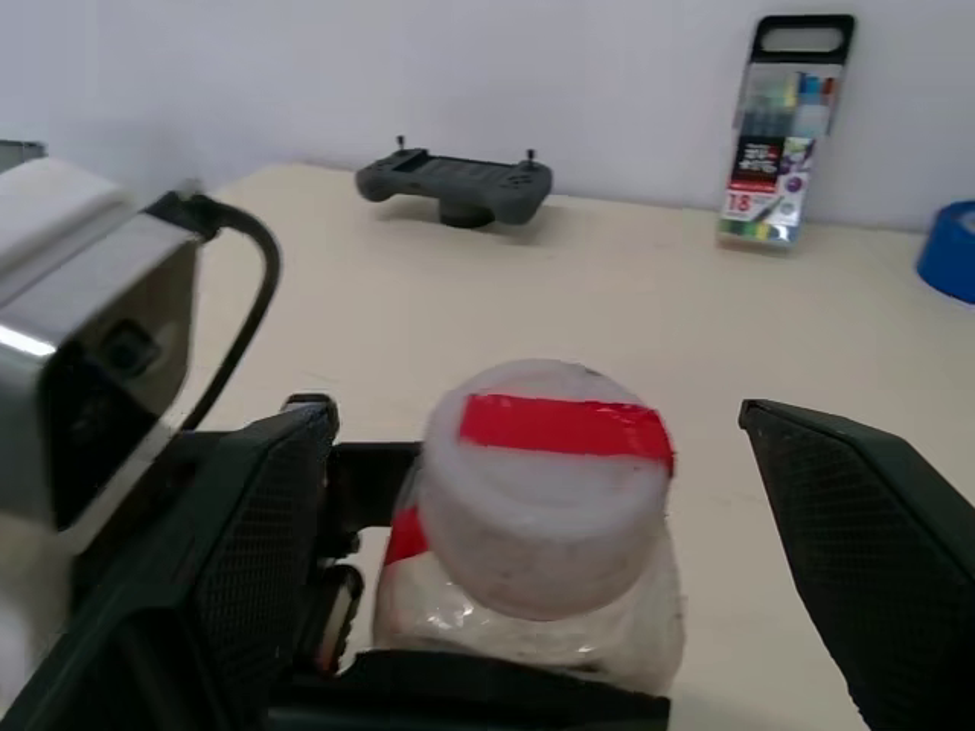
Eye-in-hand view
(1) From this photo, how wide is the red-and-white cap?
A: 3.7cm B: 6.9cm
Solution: A
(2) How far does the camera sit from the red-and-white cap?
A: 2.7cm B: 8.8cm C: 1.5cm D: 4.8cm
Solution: B
